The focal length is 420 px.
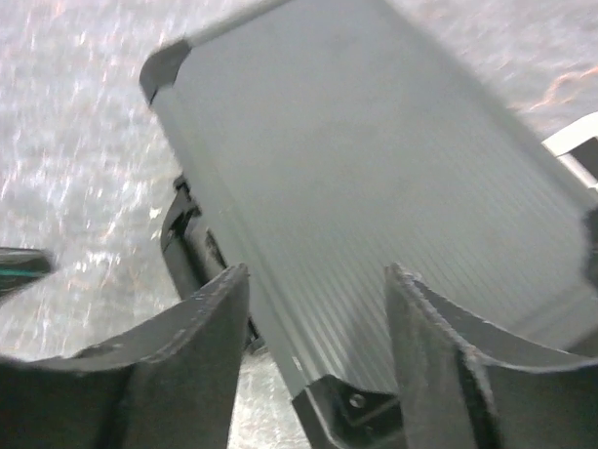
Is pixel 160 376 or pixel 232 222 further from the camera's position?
pixel 232 222

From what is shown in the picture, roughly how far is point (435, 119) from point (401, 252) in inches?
3.67

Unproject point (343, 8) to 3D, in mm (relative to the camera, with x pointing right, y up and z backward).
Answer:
(35, 166, -321)

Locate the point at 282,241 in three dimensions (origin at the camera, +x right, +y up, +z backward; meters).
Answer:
(-0.009, -0.010, -0.246)

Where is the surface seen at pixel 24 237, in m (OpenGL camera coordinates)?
(-0.255, -0.012, -0.404)

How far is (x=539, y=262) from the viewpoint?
0.215 m

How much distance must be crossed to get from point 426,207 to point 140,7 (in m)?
0.467

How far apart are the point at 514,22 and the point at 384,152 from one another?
27.8cm

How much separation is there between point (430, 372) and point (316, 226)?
156 millimetres

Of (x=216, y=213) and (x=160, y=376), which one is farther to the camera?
(x=216, y=213)

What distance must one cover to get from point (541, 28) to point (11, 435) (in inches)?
19.76

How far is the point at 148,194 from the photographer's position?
1.315ft

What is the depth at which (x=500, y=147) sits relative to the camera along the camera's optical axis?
246mm

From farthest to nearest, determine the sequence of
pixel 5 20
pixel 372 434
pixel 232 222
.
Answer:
pixel 5 20
pixel 232 222
pixel 372 434

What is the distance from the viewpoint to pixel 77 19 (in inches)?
21.03

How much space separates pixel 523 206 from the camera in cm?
22.9

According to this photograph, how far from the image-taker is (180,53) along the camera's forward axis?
0.330 meters

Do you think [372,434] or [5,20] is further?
[5,20]

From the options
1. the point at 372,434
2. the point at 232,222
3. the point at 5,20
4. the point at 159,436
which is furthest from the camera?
the point at 5,20

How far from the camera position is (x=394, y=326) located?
138 millimetres

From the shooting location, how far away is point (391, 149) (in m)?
0.260

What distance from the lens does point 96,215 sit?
0.401 metres

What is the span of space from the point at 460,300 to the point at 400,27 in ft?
0.666
